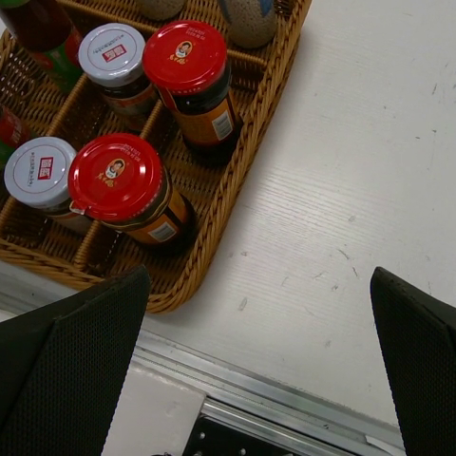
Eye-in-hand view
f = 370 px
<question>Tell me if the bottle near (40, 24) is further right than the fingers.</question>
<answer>No.</answer>
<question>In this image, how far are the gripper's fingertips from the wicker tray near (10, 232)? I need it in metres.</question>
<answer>0.315 metres.</answer>
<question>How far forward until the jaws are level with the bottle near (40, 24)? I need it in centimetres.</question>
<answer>27.0 centimetres.</answer>
